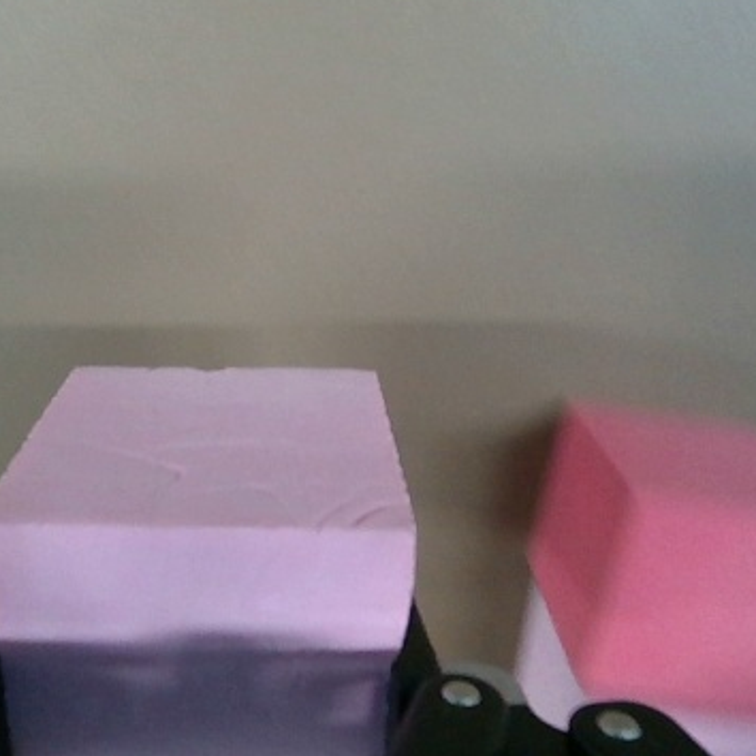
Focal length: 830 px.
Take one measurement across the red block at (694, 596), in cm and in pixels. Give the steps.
True size ≈ 8.3 cm
Edges: (678, 707), (721, 424)
Size in the image = sqrt((721 - 678)^2 + (707 - 424)^2) = 286 px
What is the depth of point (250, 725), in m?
0.125
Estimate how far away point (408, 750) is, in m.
0.098
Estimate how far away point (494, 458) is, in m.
0.263
